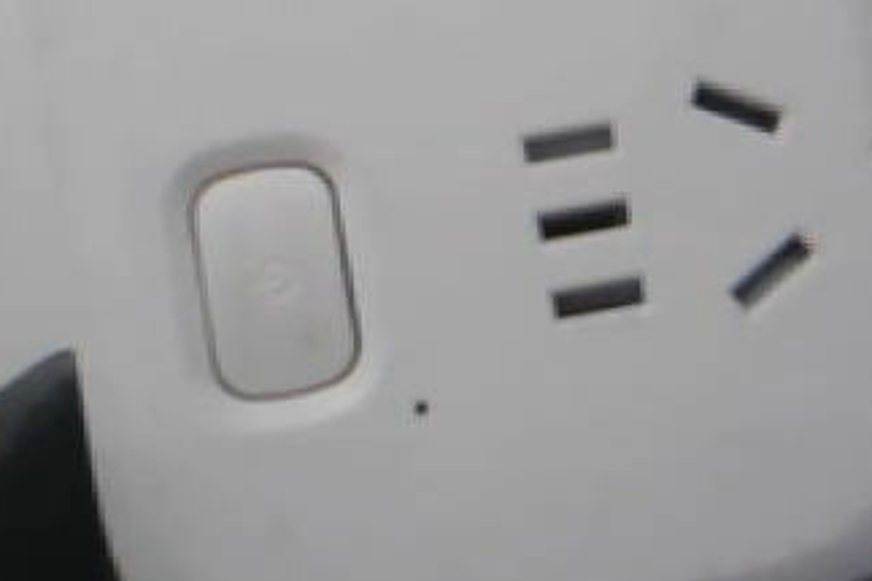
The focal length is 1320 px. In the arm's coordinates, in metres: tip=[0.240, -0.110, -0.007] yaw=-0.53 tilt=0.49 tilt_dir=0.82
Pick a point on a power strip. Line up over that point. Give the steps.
Power strip: at (519, 331)
Going straight down, the gripper lands at: (537, 505)
Error right in the image: about -0.004 m
Error up in the image: about 0.016 m
Image right, in the arm's axes = (cos(yaw), sin(yaw)) = (cos(-0.53), sin(-0.53)) = (0.863, -0.506)
Image up, in the arm's axes = (-sin(yaw), cos(yaw)) = (0.506, 0.863)
Move = error right * image right + error up * image up = -0.004 * (0.863, -0.506) + 0.016 * (0.506, 0.863) = (0.005, 0.016) m
New position = tip + move = (0.240, -0.110) + (0.005, 0.016) = (0.245, -0.094) m
Distance to move = sqrt(0.005^2 + 0.016^2) = 0.017 m
Already lined up (within 0.02 m)? 0.017 < 0.02, so yes
